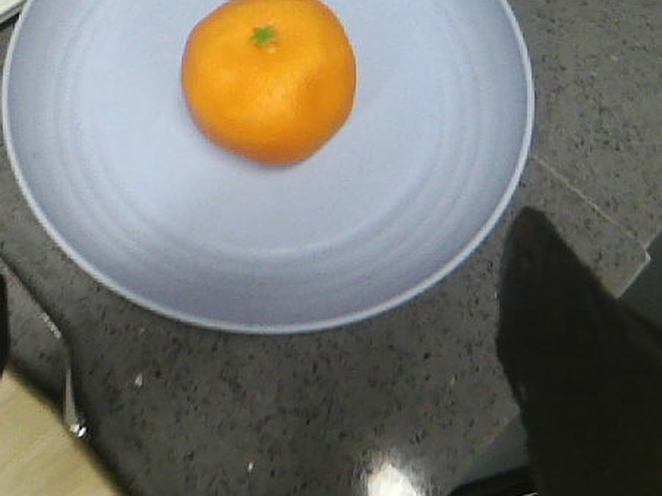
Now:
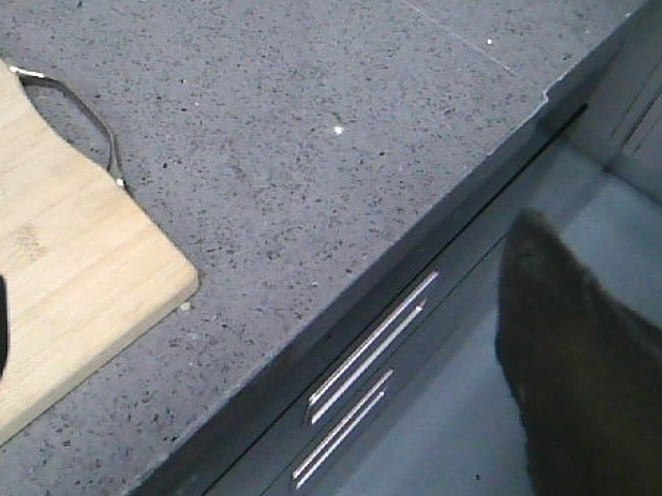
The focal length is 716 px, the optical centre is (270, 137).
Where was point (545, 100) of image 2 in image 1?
[646, 259]
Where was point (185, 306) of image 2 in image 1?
out of view
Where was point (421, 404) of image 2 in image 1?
hidden
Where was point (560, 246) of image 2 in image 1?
on the gripper
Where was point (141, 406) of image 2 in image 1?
out of view
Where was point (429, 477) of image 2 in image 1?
hidden
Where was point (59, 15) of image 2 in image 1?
out of view
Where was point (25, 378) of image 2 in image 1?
out of view
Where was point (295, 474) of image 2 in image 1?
hidden
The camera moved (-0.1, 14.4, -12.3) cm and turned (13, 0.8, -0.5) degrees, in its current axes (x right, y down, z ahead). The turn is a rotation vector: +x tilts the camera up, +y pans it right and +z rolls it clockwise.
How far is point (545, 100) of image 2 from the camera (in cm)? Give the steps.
Match in image 1: (646, 259)
Lens distortion: small
Corrected for the turn = (646, 259) rotated by (-13, -0.8, 0.5) degrees = (657, 438)
Disparity in y = 438 - 100 = 338 px
Pixels from centre = 438 - 137 = 301 px
Depth = (focal length × move down - pixels from centre × move ahead) / disparity = (716 × 14.4 - 301 × (-12.3)) / 338 = (10310.4 - (-3702.3)) / 338 = 14012.7 / 338 = 41.5 cm
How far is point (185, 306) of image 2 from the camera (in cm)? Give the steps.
Match in image 1: out of view, so can't triangulate
Depth ≈ 33.0 cm
